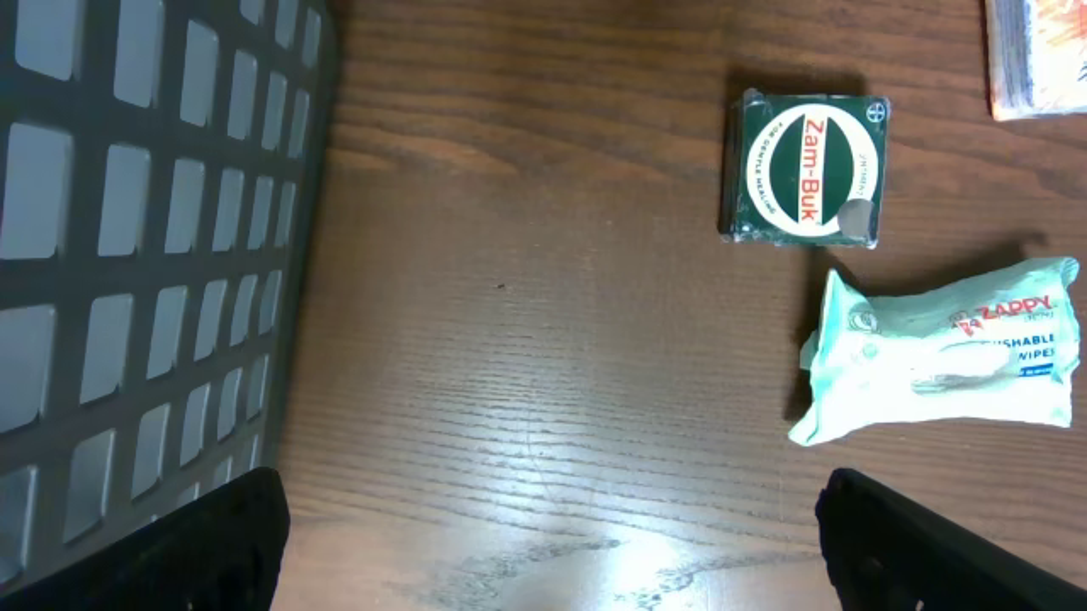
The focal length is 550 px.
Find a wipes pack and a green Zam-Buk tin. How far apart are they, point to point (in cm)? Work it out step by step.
Wipes pack: pixel (960, 350), depth: about 22.4 cm
Green Zam-Buk tin: pixel (805, 141), depth: about 23.1 cm
Offset across the image: about 10.7 cm
Depth offset = 23.1 - 22.4 = 0.7 cm
Straight-line distance = sqrt(offset across the image^2 + depth offset^2) = sqrt(10.7^2 + 0.7^2) = 10.7 cm
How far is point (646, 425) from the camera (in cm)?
27.4
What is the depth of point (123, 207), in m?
0.13
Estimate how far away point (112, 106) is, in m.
0.12
